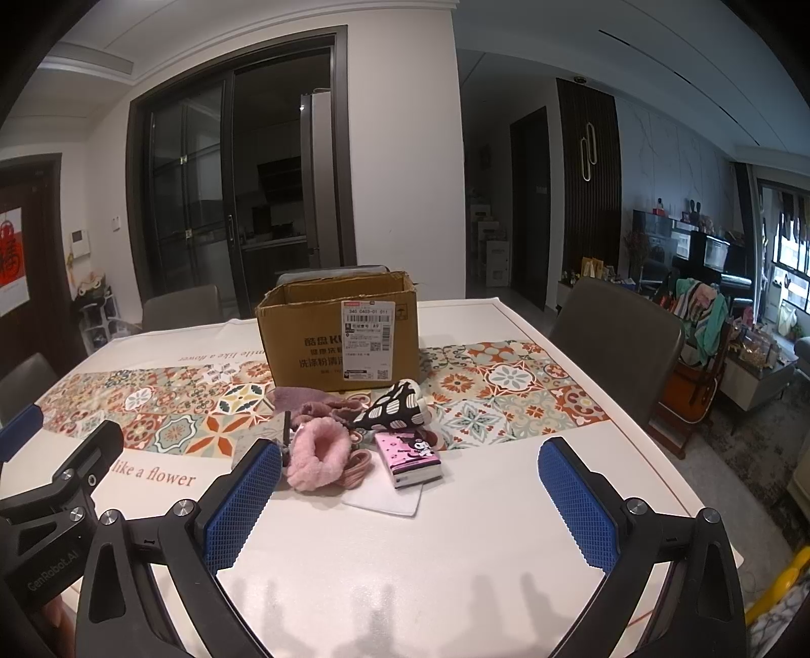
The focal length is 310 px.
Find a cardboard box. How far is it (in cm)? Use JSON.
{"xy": [299, 316], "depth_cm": 41.2}
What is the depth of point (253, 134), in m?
2.742
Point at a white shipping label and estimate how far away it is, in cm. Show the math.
Location: (367, 321)
Edge pixels: (342, 340), (392, 340)
Span in pixels = 392 − 342 = 50 px
Actual span ≈ 7.1 cm
Depth = focal length × actual span ÷ span in pixels = 310 × 7.1 ÷ 50 = 44.0 cm
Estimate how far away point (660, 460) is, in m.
0.275
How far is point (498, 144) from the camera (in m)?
3.121
